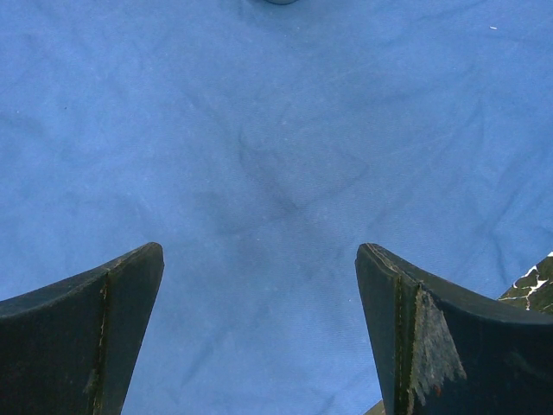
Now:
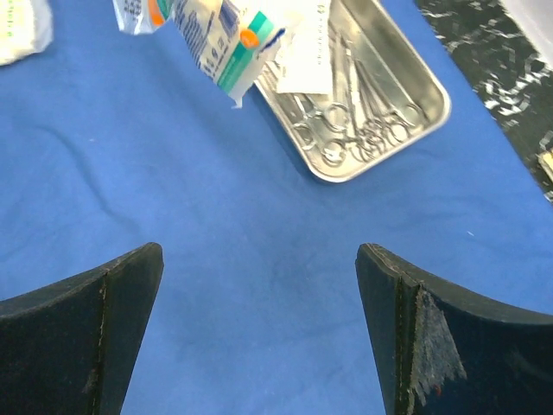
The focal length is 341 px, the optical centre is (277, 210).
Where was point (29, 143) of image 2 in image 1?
out of view
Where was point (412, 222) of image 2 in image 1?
[413, 30]
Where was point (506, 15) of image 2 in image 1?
out of view
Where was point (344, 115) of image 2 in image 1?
out of view
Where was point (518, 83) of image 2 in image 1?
out of view
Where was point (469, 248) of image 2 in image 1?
[495, 49]
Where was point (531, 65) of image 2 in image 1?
out of view
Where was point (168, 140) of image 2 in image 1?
out of view
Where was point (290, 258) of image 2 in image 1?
[258, 117]
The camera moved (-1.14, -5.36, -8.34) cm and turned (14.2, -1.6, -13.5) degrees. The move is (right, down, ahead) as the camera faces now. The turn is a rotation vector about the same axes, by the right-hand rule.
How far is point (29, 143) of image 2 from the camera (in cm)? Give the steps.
Match in image 1: out of view, so can't triangulate
Estimated depth ≈ 36.6 cm
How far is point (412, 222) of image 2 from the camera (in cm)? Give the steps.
Match in image 1: (413, 30)
Lens distortion: small
With the camera's turn undone = (413, 30) rotated by (-14.2, 1.6, 13.5) degrees = (439, 159)
Parallax in y = 159 - 222 = -63 px
Pixels from centre = 159 - 210 = -51 px
Depth = (focal length * move down - pixels from centre * move ahead) / parallax = (341 * (-5.36) - (-51) * (-8.34)) / (-63) = (-1827.76 - 425.34) / (-63) = -2253.1 / (-63) = 35.8 cm
